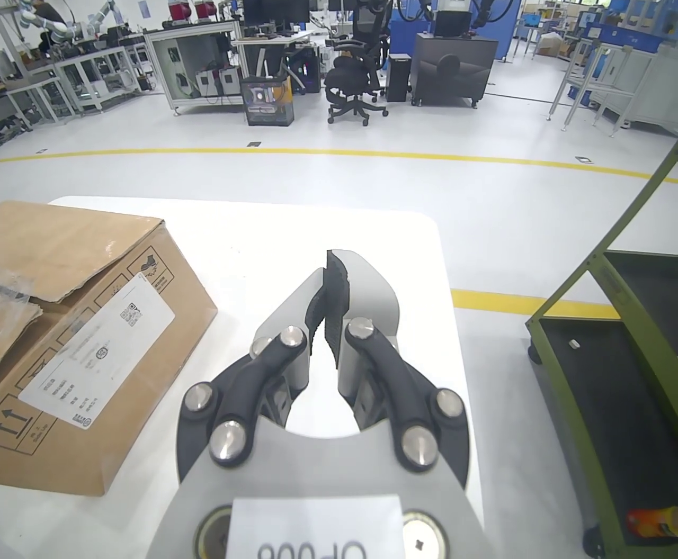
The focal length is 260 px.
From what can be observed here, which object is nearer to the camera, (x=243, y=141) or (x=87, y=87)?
(x=243, y=141)

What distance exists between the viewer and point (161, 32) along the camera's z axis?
8.322ft

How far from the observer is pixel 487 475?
2.232ft

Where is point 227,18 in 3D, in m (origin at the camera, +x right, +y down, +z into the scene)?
(-1.244, -3.074, 2.897)

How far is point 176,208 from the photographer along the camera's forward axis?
573mm

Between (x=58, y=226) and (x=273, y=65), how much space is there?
3.311m

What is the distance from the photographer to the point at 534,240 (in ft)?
4.398

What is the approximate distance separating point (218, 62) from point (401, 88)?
2257mm

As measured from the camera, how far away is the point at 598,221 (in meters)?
1.435

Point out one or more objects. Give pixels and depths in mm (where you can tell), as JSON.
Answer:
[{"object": "white label", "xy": [96, 360], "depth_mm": 213}, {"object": "green shelf cart", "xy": [609, 318]}]

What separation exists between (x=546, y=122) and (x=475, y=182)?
1833 mm

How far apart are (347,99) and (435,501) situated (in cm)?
320.9

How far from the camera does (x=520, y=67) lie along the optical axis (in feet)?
14.600

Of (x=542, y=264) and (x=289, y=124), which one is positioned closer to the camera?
(x=542, y=264)

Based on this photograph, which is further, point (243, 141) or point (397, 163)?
point (243, 141)

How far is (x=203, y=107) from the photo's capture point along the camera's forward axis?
3288mm

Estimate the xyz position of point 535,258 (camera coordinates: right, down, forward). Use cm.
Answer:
(105.6, -5.8, 124.8)

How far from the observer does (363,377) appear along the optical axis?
82mm
